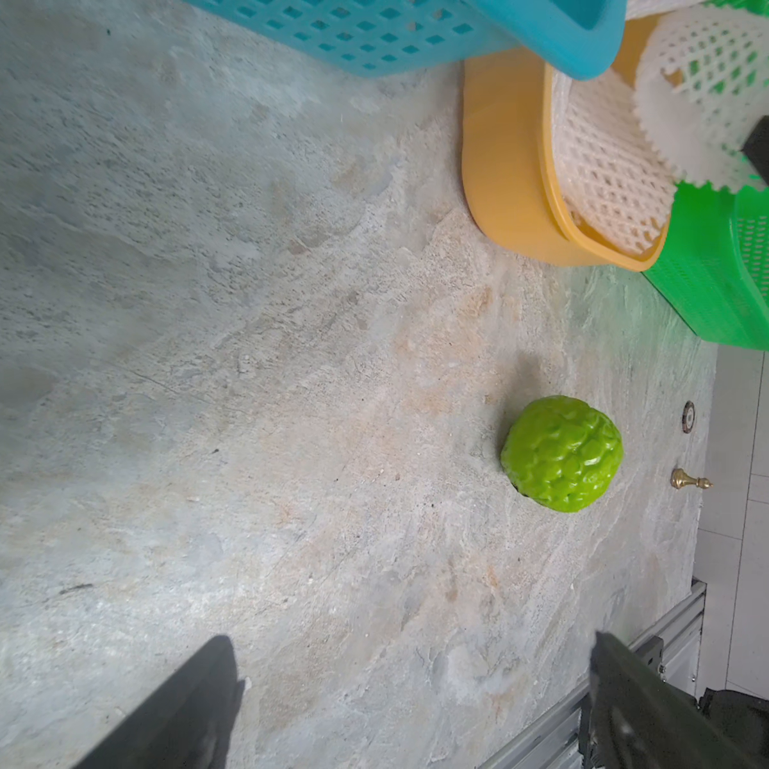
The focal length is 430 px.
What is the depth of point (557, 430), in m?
0.26
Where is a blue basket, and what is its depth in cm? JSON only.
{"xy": [377, 38], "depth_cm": 15.9}
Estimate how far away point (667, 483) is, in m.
0.54
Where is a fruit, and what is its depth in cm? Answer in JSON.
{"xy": [560, 455], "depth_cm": 26.0}
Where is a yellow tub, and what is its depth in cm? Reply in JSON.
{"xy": [513, 193], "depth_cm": 22.1}
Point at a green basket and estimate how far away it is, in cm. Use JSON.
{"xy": [731, 273], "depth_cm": 32.4}
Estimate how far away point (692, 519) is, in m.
0.62
